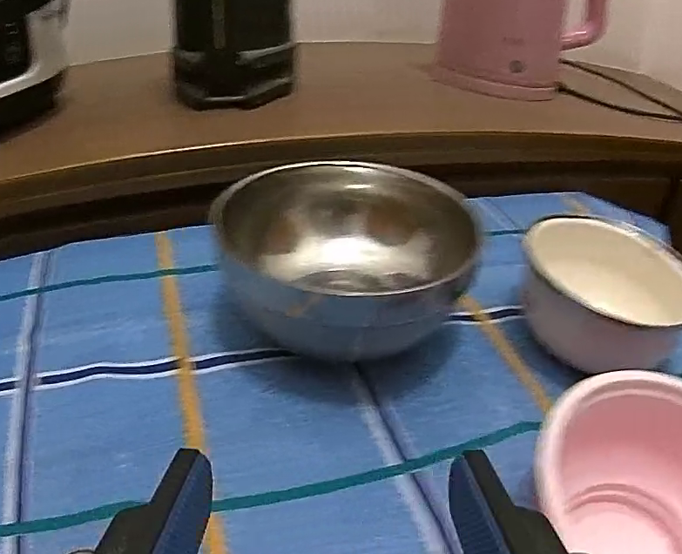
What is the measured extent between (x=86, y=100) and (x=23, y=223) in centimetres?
18.6

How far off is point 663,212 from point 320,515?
0.55m

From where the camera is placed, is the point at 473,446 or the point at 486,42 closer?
the point at 473,446

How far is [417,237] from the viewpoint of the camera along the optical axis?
277mm

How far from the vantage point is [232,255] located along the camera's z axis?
213mm

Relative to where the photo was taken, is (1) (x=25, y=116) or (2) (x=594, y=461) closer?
(2) (x=594, y=461)

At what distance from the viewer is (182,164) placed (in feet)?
1.14

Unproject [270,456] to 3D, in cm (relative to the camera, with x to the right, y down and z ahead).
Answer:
(-2.8, 7.1, 20.4)

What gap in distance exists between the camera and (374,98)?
1.520ft

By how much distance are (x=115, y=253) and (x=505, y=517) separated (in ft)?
0.94

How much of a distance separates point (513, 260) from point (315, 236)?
0.14 m

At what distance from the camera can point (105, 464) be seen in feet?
0.62

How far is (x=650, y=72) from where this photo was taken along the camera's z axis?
87.6 cm

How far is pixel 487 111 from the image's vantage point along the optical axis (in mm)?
464

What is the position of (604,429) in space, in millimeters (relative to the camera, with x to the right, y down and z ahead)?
(99, 55, 177)

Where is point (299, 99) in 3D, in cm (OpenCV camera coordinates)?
(-3.6, -15.5, 45.1)

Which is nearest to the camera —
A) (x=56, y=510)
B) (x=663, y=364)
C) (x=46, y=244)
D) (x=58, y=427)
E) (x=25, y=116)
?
(x=56, y=510)

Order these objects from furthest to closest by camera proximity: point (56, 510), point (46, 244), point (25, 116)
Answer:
point (25, 116), point (46, 244), point (56, 510)

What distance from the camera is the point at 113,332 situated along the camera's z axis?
25.4cm

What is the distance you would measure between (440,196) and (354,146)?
12.2cm

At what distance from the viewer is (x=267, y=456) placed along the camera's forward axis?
20.4 centimetres

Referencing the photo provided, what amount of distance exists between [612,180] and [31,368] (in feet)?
1.69

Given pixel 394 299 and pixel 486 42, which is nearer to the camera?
pixel 394 299
